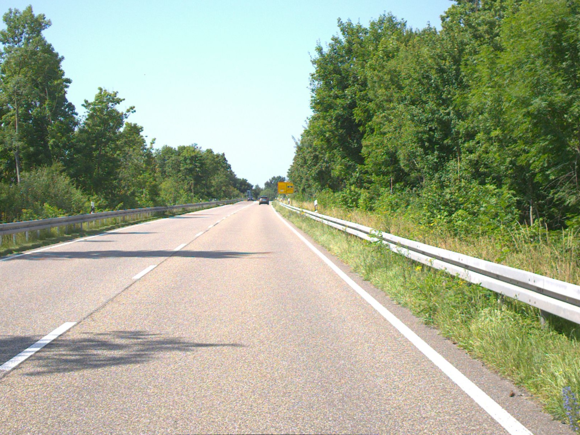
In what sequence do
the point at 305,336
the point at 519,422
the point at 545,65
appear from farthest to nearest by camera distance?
the point at 545,65
the point at 305,336
the point at 519,422

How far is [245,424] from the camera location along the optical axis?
828cm

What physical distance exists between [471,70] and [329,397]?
1392 inches

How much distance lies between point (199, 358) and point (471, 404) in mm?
3263

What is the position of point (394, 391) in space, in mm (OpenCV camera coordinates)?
(822, 1353, 9747)

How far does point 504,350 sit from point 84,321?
5877 millimetres

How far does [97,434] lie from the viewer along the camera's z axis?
7.84 m

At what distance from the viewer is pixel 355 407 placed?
8881mm

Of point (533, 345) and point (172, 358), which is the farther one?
point (172, 358)

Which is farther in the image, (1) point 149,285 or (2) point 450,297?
(1) point 149,285

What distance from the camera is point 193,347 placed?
40.2 ft

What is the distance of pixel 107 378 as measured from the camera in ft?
33.8

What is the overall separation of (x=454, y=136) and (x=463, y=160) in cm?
107

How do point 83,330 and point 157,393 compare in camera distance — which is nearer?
point 157,393

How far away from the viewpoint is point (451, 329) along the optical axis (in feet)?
44.7

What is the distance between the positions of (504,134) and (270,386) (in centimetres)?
2899

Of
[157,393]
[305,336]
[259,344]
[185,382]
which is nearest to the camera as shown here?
[157,393]

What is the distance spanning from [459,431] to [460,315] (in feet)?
18.5

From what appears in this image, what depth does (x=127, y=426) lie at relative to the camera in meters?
8.12

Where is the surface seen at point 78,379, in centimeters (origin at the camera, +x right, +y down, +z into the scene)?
(-173, 131, 1012)

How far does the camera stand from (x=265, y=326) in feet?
47.2

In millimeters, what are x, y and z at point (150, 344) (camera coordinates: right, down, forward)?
(-1414, 1282, 12627)

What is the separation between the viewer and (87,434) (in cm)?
792
